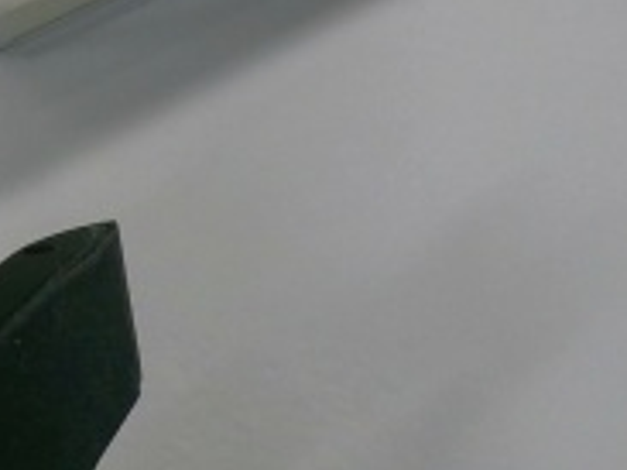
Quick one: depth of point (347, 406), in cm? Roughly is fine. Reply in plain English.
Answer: Roughly 18cm.
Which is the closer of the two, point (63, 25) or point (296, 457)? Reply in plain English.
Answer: Point (296, 457) is nearer the lens.
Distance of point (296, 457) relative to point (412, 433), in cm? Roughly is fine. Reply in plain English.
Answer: 3cm
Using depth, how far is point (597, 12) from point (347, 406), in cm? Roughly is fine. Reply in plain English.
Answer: Just about 15cm.
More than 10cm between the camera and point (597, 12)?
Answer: yep
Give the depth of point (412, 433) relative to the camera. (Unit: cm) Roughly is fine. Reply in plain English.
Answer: Around 17cm.
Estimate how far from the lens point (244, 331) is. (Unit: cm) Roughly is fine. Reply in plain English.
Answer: Maybe 19cm.
